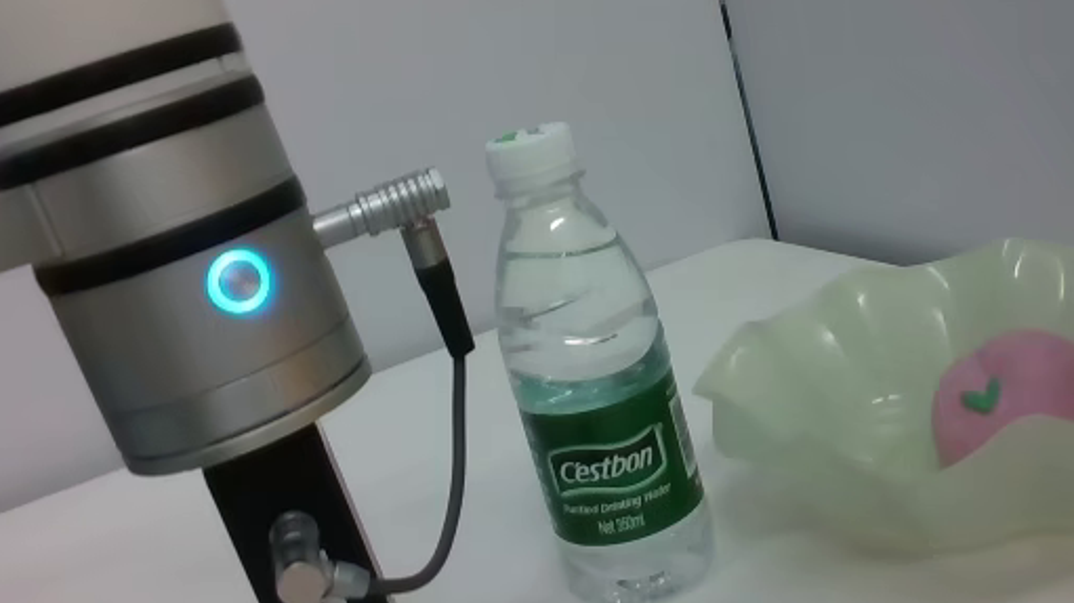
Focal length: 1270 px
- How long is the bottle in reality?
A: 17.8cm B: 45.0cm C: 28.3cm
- A: 17.8cm
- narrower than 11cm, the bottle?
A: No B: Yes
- B: Yes
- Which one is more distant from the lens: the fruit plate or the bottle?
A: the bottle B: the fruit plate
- B: the fruit plate
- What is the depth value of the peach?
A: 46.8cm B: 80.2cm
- A: 46.8cm
